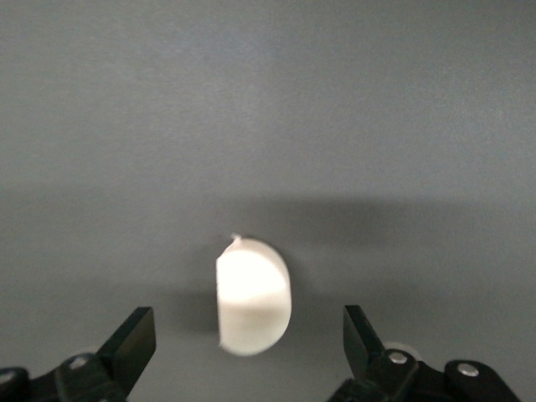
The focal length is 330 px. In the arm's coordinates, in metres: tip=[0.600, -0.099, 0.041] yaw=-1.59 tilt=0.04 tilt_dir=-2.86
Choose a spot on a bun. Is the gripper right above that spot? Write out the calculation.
Bun: at (251, 301)
Where the gripper would land: (252, 309)
Offset right in the image ~ 0.000 m
Offset up in the image ~ 0.004 m
Image right, in the arm's axes = (cos(yaw), sin(yaw)) = (cos(-1.59), sin(-1.59)) = (-0.019, -1.000)
Image up, in the arm's axes = (-sin(yaw), cos(yaw)) = (1.000, -0.019)
Move = offset right * image right + offset up * image up = 0.000 * (-0.019, -1.000) + 0.004 * (1.000, -0.019) = (0.004, 0.000) m
New position = tip + move = (0.600, -0.099) + (0.004, 0.000) = (0.604, -0.099) m
Distance to move = sqrt(0.004**2 + 0.000**2) = 0.004 m
Lined up (within 0.02 m)? 0.004 < 0.02, so yes
